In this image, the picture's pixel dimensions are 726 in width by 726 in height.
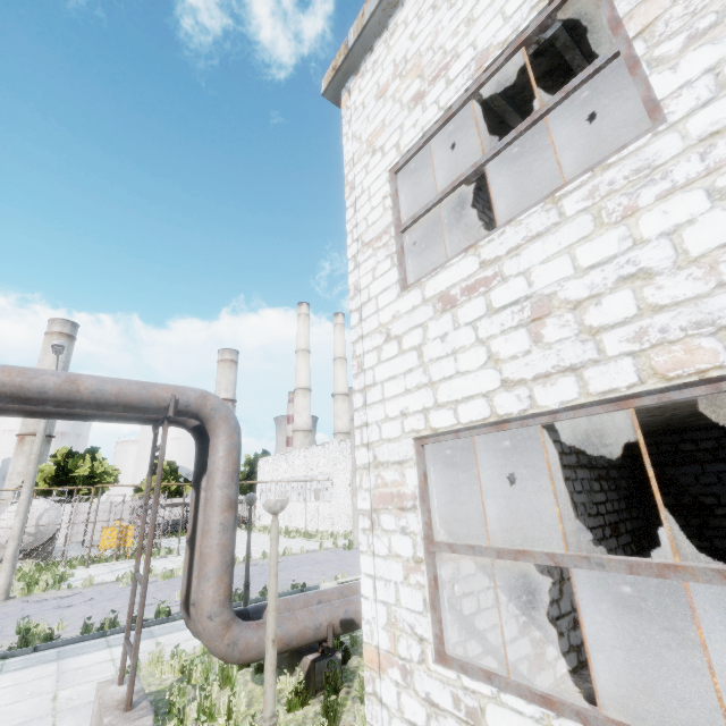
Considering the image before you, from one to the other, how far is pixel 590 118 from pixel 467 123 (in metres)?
2.88

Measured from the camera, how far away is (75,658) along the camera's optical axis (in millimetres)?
8539

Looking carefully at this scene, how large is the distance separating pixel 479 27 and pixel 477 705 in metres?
7.07

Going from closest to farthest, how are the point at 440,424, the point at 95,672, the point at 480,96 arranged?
the point at 440,424 → the point at 480,96 → the point at 95,672

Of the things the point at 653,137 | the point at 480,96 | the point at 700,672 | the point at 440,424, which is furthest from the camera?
the point at 700,672

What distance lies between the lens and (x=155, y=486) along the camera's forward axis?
20.1 ft

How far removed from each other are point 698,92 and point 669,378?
201 cm

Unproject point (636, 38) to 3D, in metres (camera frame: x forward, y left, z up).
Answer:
(2.91, -2.19, 2.60)

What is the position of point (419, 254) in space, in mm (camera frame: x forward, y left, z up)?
(6781, -1049, 2024)

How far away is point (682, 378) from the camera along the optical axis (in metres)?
2.33

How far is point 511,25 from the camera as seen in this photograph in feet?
13.1

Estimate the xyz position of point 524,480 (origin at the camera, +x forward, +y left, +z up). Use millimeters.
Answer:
(6676, -2973, -2159)

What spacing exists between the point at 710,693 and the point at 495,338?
254 inches

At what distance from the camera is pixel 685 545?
8969mm

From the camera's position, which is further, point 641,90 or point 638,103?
point 638,103

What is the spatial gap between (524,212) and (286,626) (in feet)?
24.4

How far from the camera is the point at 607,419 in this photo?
6656 millimetres

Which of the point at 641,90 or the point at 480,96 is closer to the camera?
the point at 641,90

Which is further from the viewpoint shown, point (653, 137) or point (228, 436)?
point (228, 436)

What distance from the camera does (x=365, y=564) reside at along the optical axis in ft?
14.5

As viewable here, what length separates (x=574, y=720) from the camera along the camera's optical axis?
2.52m

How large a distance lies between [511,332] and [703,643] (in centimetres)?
816

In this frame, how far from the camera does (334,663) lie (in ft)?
21.5
